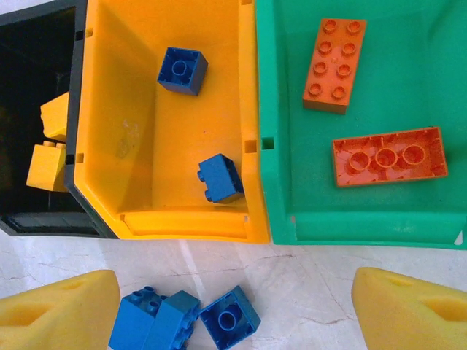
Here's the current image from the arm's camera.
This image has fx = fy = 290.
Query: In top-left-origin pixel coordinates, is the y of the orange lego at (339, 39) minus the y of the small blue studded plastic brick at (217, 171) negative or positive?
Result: negative
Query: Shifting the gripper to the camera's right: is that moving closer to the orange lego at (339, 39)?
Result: yes
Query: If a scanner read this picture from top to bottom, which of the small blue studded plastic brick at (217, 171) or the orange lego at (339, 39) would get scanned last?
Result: the small blue studded plastic brick
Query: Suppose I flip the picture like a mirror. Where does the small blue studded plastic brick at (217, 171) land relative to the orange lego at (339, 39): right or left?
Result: right
